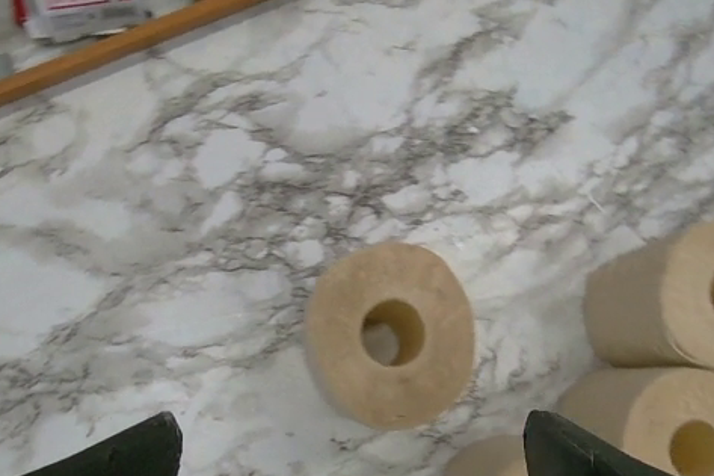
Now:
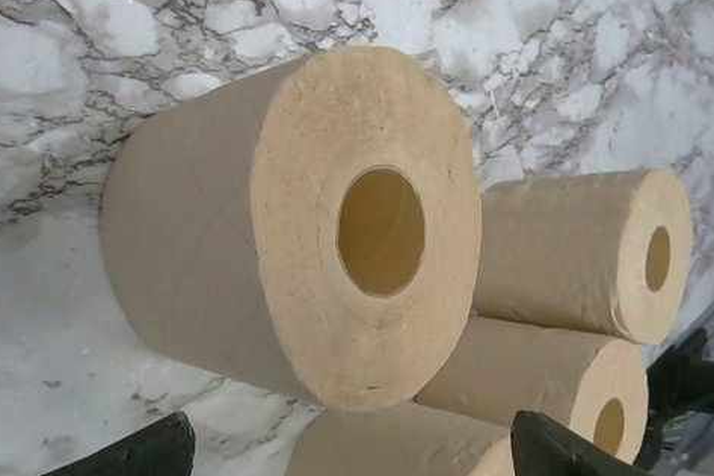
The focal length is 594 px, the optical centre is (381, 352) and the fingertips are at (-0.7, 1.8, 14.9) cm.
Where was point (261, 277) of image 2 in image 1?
[318, 367]
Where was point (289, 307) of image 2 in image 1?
[335, 380]
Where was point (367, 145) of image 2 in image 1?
[372, 292]
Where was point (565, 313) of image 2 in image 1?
[652, 354]
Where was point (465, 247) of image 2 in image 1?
[460, 330]
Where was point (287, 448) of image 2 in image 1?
[437, 473]
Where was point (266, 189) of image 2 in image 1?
[316, 328]
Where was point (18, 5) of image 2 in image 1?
[259, 262]
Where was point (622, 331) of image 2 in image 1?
[694, 361]
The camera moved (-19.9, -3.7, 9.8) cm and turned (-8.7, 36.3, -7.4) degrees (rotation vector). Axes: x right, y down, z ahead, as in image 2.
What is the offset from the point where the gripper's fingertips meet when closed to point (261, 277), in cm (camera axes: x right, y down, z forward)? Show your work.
Match in image 1: (318, 367)
Lens distortion: small
Corrected for the turn = (318, 367) rotated by (8.7, -36.3, 7.4) degrees = (-159, 220)
Shift in x = -159 - 261 = -420 px
Pixels from centre = -159 - 381 = -540 px
Depth = (focal length * move right - pixels from centre * move ahead) / shift = (594 * (-19.9) - (-540) * 9.8) / (-420) = (-11820.6 - (-5292)) / (-420) = -6528.6 / (-420) = 15.5 cm
Right of the camera = (x - centre x) * depth / focal length = (261 - 381) * 15.5 / 594 = -3.1 cm
Down from the camera = (y - centre y) * depth / focal length = (277 - 352) * 15.5 / 594 = -2.0 cm
Offset = (right, down, depth) - fingertips = (-3.1, -2.0, 15.5) - (-0.7, 1.8, 14.9) = (-2.4, -3.8, 0.6) cm
Between the fingers? no
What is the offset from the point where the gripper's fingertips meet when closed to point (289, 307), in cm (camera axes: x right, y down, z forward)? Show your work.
Match in image 1: (335, 380)
Lens distortion: small
Corrected for the turn = (335, 380) rotated by (8.7, -36.3, 7.4) degrees = (-130, 242)
Shift in x = -130 - 289 = -419 px
Pixels from centre = -130 - 381 = -511 px
Depth = (focal length * move right - pixels from centre * move ahead) / shift = (594 * (-19.9) - (-511) * 9.8) / (-419) = (-11820.6 - (-5007.8)) / (-419) = -6812.8 / (-419) = 16.3 cm
Right of the camera = (x - centre x) * depth / focal length = (289 - 381) * 16.3 / 594 = -2.5 cm
Down from the camera = (y - centre y) * depth / focal length = (307 - 352) * 16.3 / 594 = -1.2 cm
Offset = (right, down, depth) - fingertips = (-2.5, -1.2, 16.3) - (-0.7, 1.8, 14.9) = (-1.8, -3.0, 1.4) cm
Between the fingers? no
